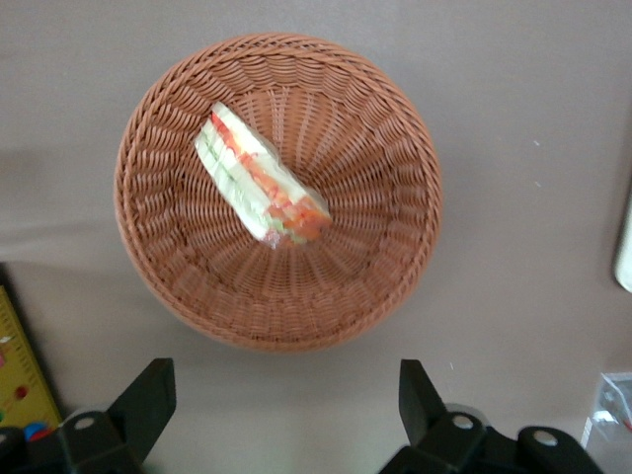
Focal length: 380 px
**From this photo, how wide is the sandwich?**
2.1 in

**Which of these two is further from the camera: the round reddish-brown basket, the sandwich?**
The round reddish-brown basket

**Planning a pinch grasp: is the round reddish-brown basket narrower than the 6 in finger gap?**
No

